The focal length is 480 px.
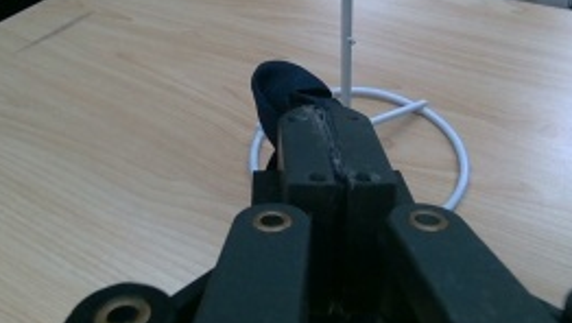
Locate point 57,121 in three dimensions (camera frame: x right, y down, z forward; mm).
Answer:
(-171, -31, 351)

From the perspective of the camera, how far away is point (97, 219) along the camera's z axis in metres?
0.28

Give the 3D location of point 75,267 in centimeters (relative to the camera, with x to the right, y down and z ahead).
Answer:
(-11.4, 5.7, 26.0)

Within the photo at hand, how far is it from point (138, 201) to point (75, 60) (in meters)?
0.20

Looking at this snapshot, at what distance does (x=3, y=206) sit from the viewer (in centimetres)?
29.4

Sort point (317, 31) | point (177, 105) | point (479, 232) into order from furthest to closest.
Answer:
point (317, 31), point (177, 105), point (479, 232)

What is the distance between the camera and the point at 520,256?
0.818ft

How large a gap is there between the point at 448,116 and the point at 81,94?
281 millimetres

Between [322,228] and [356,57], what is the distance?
1.062 feet

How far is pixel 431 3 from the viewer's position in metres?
0.45

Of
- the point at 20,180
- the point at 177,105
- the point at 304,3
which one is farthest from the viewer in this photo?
the point at 304,3

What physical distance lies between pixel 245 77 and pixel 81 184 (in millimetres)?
147

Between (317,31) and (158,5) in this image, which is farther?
(158,5)

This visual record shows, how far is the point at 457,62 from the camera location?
14.74 inches

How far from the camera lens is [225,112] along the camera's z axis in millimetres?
345

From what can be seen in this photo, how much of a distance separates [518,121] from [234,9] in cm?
28.1

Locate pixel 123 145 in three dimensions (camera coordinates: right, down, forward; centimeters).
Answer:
(-11.2, -1.2, 32.7)

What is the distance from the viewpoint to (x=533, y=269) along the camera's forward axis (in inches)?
9.60

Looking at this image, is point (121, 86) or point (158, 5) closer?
point (121, 86)

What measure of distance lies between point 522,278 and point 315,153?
198mm

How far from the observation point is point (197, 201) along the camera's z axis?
0.940 feet

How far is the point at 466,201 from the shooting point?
0.906 ft
